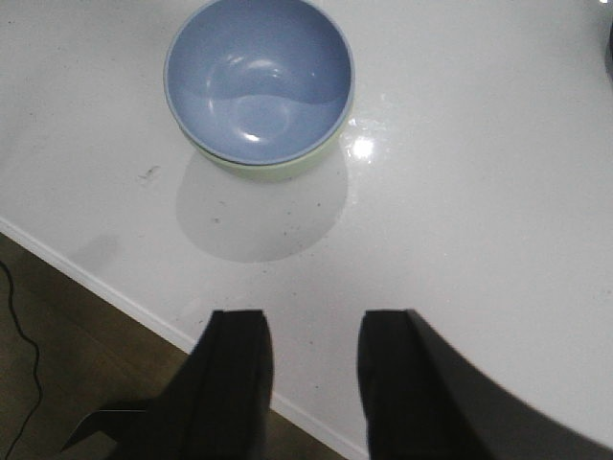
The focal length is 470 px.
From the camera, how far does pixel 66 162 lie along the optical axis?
40.3 cm

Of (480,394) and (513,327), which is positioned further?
(513,327)

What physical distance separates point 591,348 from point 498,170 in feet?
0.475

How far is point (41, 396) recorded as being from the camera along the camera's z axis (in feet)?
3.412

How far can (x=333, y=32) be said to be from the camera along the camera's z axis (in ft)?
1.150

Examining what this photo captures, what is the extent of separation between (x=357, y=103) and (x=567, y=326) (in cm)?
23.8

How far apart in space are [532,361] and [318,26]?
282 mm

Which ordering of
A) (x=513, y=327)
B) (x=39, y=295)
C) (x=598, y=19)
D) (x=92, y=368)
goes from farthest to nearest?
(x=39, y=295) > (x=92, y=368) > (x=598, y=19) > (x=513, y=327)

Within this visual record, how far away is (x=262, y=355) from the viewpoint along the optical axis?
104 millimetres

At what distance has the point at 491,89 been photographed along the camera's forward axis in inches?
16.31

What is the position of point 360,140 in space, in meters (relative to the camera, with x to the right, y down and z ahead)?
(0.048, -0.066, 0.399)

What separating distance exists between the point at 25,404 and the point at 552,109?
45.07 inches

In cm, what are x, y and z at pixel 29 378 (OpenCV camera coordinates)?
(-60.9, 35.3, 105.7)

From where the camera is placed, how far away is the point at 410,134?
399 millimetres

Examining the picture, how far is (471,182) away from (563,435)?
325mm

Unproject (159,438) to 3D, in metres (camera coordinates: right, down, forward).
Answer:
(-0.024, 0.036, 0.078)

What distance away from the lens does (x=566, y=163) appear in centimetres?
38.0

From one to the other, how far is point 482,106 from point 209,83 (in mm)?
231

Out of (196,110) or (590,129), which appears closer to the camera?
(196,110)

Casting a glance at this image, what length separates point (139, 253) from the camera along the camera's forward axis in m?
0.365

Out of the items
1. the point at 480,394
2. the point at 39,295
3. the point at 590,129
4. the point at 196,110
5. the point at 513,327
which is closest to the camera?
the point at 480,394

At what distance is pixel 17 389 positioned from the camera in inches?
41.29

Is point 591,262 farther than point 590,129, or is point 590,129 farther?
point 590,129
